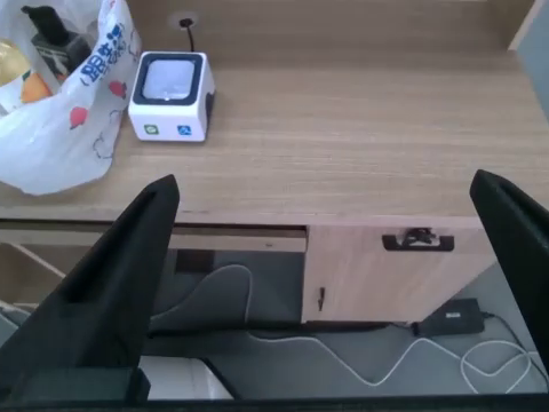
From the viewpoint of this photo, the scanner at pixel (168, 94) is 0.50 meters away.
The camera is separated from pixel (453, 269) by 0.67 meters.
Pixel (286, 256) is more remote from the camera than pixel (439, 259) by 0.58 meters.
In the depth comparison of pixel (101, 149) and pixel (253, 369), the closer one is pixel (101, 149).
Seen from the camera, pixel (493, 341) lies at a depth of 1.08 meters.
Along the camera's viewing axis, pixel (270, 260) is 1.20 meters out.
